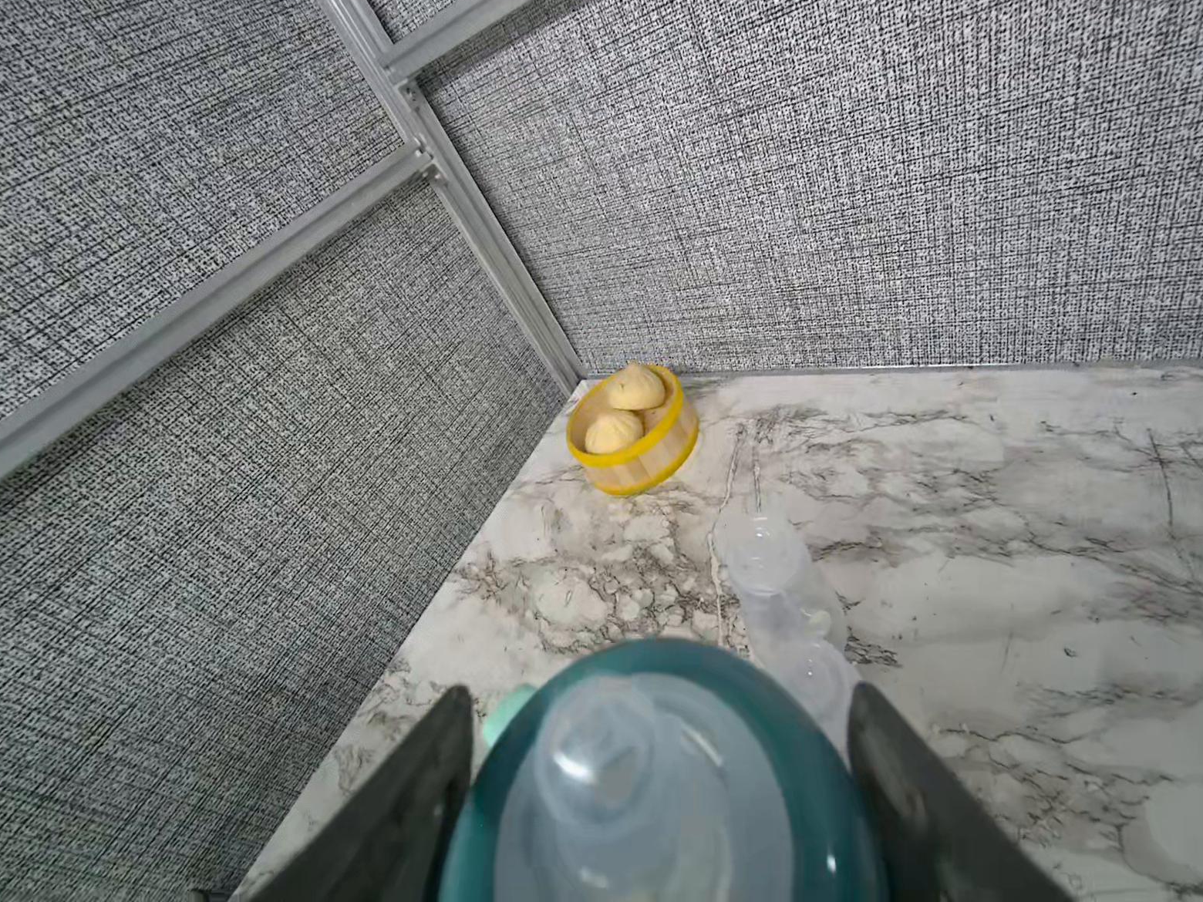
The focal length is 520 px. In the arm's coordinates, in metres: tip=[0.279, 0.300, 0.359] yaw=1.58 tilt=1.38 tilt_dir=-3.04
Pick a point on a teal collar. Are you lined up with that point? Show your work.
Teal collar: pixel (503, 819)
Going straight down, the gripper lands at: (665, 721)
Error right in the image ≈ -0.017 m
Error up in the image ≈ -0.018 m
Image right, in the arm's axes = (cos(yaw), sin(yaw)) = (cos(1.58), sin(1.58)) = (-0.009, 1.000)
Image up, in the arm's axes = (-sin(yaw), cos(yaw)) = (-1.000, -0.009)
Move = error right × image right + error up × image up = -0.017 × (-0.009, 1.000) + (-0.018) × (-1.000, -0.009) = (0.018, -0.017) m
Target = tip + move = (0.279, 0.300) + (0.018, -0.017) = (0.297, 0.283) m
Distance to move = √(0.018² + (-0.017)²) = 0.025 m
Lined up (within 0.02 m)? 0.025 ≥ 0.02, so no
